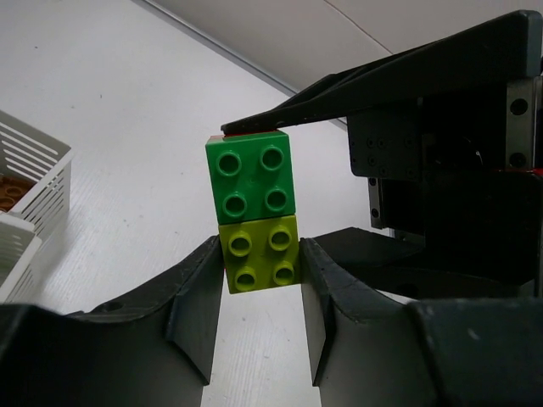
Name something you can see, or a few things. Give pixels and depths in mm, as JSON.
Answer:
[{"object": "green brick", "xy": [250, 180], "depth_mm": 128}, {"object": "yellow-green brick", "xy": [259, 255], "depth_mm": 136}, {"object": "white slotted basket", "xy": [38, 165], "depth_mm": 307}, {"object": "orange-brown brick", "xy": [13, 193], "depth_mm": 323}]

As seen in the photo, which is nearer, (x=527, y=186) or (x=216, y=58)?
(x=527, y=186)

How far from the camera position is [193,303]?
0.089m

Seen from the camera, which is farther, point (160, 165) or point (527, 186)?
point (160, 165)

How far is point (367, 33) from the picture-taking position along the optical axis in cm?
62.1

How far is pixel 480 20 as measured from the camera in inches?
22.99

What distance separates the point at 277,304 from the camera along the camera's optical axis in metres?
0.424

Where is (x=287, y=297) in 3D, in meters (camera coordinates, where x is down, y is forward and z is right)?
(0.117, 0.436, 0.017)

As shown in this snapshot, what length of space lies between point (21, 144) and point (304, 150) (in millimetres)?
416

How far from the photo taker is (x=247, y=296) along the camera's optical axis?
1.340 feet

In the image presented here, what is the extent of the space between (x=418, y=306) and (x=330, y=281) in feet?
0.192

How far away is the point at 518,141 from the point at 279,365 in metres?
0.346

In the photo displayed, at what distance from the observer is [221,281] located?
0.135 m

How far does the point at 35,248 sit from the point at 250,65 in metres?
0.549

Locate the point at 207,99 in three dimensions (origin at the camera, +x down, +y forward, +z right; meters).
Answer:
(-0.176, 0.535, -0.108)

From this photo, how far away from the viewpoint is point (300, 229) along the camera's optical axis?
50.4 cm

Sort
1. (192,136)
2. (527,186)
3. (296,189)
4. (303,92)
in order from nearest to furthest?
(527,186) < (303,92) < (192,136) < (296,189)

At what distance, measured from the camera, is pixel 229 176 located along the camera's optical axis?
4.97 inches
